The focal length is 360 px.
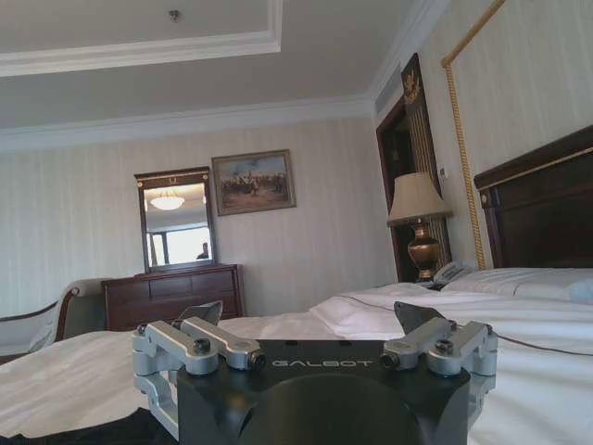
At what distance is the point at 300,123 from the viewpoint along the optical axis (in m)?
3.749

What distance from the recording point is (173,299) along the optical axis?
303.7 cm

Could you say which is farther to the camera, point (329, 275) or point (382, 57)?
point (329, 275)

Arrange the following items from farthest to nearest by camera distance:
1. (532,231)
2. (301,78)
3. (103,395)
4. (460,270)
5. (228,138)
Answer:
(228,138)
(301,78)
(460,270)
(532,231)
(103,395)

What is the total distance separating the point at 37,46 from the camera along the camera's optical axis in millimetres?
2565

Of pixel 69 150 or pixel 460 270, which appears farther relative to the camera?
pixel 69 150

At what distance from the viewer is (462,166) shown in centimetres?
218.5

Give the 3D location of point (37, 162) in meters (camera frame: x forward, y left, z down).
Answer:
(3.554, 2.518, -0.617)

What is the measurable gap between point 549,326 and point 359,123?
352.6 cm

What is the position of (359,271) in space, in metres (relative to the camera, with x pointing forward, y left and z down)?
(3.621, -0.671, 0.458)

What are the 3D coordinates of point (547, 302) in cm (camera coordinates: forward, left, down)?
(60.3, -42.7, 13.0)

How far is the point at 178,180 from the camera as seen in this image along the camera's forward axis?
3561mm

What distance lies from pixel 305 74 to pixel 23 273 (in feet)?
10.589

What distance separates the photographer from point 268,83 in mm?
3296

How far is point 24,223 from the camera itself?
11.416 ft

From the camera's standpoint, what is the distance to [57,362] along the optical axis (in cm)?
117.8

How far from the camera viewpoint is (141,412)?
60.1 cm

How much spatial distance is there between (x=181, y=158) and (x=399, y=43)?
7.387ft

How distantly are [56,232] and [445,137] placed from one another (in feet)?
11.570

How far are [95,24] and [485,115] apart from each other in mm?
2524

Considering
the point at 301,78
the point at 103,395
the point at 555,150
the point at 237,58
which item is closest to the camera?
the point at 103,395

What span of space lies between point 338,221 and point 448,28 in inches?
76.39

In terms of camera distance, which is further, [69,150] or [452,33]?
[69,150]
